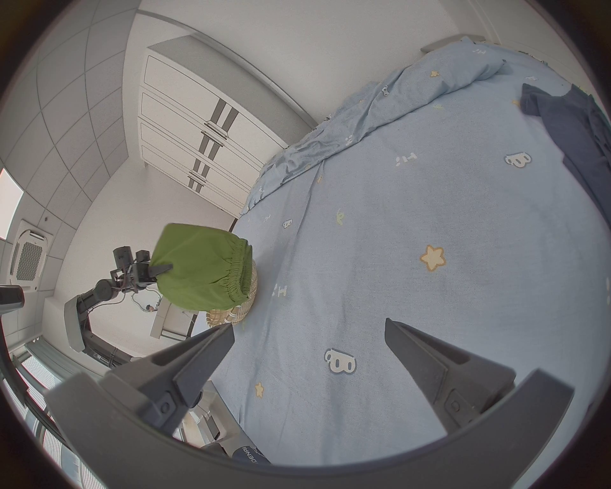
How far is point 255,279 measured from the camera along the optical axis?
48.7cm

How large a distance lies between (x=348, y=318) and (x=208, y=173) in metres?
2.057

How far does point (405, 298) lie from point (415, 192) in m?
0.191

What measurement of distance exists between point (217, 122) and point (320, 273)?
1495 mm

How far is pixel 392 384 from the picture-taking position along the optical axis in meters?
0.153

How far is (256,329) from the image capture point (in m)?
0.407

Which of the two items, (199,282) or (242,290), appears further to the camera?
(242,290)

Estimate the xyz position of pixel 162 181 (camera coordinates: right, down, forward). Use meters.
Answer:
(-2.045, -0.919, 1.823)

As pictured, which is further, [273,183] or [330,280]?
[273,183]

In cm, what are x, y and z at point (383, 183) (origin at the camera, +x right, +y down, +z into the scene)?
(17.3, -13.4, 32.7)

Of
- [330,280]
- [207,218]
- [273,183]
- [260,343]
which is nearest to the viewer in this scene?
[330,280]

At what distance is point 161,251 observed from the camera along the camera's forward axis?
35.4 centimetres

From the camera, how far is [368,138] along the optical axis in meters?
0.456

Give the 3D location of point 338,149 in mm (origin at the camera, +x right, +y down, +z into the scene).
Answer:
(124, -356, 554)

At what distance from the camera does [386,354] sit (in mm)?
180

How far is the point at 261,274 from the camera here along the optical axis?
53.2 centimetres

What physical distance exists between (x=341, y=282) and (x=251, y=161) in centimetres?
150.8

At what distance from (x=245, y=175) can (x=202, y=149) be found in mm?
517

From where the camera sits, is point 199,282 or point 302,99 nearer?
point 199,282

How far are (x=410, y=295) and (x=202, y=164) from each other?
81.69 inches

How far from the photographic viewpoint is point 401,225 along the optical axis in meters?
0.256

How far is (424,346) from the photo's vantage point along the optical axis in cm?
5.6

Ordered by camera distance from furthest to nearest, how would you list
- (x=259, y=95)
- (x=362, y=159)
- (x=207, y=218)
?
(x=207, y=218), (x=259, y=95), (x=362, y=159)
